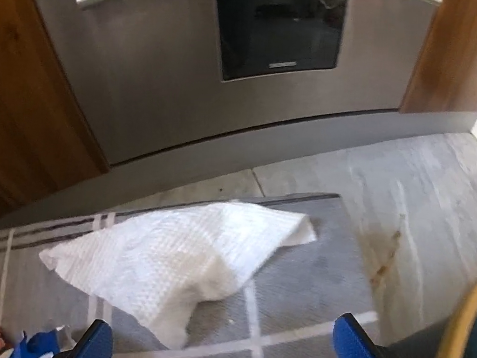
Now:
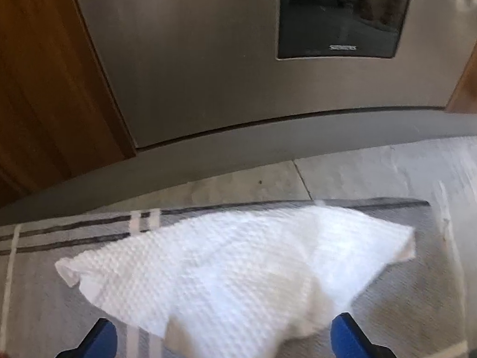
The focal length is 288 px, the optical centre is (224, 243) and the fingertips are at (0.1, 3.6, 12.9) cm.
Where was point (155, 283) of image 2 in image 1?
[107, 264]
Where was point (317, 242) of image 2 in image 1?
[221, 229]
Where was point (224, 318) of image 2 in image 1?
[141, 279]
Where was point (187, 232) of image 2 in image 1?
[130, 227]
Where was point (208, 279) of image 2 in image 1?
[136, 256]
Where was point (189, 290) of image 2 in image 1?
[124, 264]
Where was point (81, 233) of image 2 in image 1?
[59, 232]
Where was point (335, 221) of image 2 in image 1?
[235, 213]
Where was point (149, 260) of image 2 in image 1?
[104, 248]
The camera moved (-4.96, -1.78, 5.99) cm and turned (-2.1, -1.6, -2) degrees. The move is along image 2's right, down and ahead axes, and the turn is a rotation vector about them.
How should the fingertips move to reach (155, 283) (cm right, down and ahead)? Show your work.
Match in image 1: (107, 264)
Lens distortion: too large to triangulate
Depth ~ 16.0 cm
Right of the camera = (x - centre x) * depth / focal length = (155 - 224) * 16.0 / 288 = -3.8 cm
Down from the camera = (y - centre y) * depth / focal length = (283 - 243) * 16.0 / 288 = 2.2 cm
From the fingertips = (right, down, depth) - fingertips = (-3.8, 2.2, 16.0) - (0.1, 3.6, 12.9) = (-3.9, -1.4, 3.1) cm
If I closed now, would that point be between the fingertips? no
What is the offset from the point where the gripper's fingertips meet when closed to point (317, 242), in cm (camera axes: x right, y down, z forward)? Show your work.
Match in image 1: (221, 229)
Lens distortion: small
Corrected for the turn = (221, 229) rotated by (2.1, 1.6, 2) degrees = (230, 218)
Parallax in x = 230 - 317 = -87 px
Pixels from centre = 230 - 224 = 6 px
Depth = (focal length * move right - pixels from centre * move ahead) / parallax = (288 * (-4.96) - 6 * 5.99) / (-87) = (-1428.48 - 35.94) / (-87) = -1464.42 / (-87) = 16.8 cm
Right of the camera ~ 5.7 cm
Down from the camera ~ 0.0 cm
From the fingertips = (right, down, depth) - fingertips = (5.7, 0.0, 16.8) - (0.1, 3.6, 12.9) = (5.6, -3.6, 3.9) cm
If I closed now, would that point be between the fingertips? no
